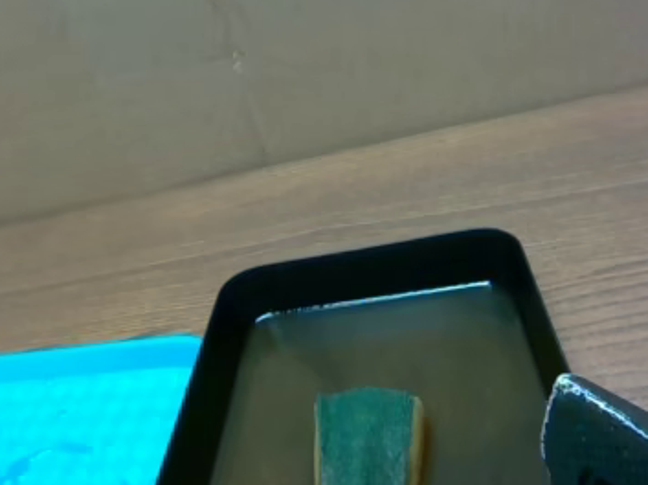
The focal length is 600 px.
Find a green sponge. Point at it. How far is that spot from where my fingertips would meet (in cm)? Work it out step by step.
Where the fingertips would meet: pixel (256, 405), depth ~ 9.5 cm
Green sponge: pixel (369, 419), depth ~ 27.3 cm
Forward = object depth - fingertip depth = 27.3 - 9.5 = 17.8 cm
Right of the fingertips ~ 5.2 cm
Down from the fingertips ~ 7.2 cm
Straight-line distance = sqrt(forward**2 + right**2 + down**2) = sqrt(17.8**2 + 5.2**2 + 7.2**2) = 19.9 cm
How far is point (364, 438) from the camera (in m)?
0.266
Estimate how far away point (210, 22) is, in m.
0.589
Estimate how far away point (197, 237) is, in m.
0.557
